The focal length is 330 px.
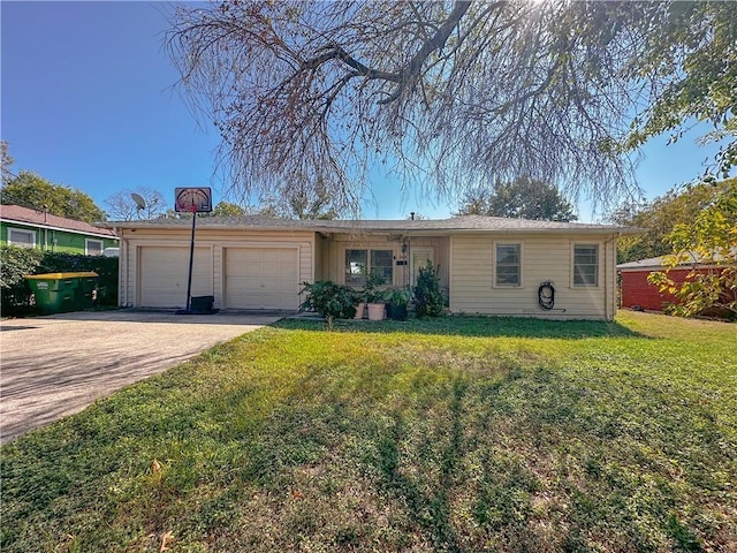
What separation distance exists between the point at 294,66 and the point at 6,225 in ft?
55.0

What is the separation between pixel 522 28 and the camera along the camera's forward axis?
2805mm

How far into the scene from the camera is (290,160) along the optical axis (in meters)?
3.45

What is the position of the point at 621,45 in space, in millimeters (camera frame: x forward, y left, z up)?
(2602, -2019, 1844)

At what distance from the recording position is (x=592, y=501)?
1870mm

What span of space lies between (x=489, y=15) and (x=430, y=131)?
114cm

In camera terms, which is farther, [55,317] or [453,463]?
[55,317]

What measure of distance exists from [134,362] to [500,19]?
18.9 feet

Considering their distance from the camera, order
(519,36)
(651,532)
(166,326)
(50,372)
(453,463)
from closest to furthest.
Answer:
(651,532), (453,463), (519,36), (50,372), (166,326)

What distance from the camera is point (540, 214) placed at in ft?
12.0

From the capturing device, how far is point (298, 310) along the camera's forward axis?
9930 mm

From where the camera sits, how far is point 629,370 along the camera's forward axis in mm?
4230

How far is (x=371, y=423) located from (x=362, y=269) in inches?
355

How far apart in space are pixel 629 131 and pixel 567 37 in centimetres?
98

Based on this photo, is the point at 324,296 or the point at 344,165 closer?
the point at 344,165

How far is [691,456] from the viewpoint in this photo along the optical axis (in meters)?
2.31

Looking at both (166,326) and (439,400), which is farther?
(166,326)

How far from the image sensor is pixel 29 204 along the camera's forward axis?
79.5 feet

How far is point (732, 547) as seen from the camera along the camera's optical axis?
62.5 inches

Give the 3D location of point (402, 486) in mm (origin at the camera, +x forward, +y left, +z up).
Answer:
(1968, -205, -1270)

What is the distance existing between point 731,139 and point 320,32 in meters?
3.52

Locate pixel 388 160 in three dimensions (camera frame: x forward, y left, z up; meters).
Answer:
(3.43, -0.21, 1.22)

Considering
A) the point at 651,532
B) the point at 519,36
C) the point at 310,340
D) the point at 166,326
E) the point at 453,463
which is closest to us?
the point at 651,532
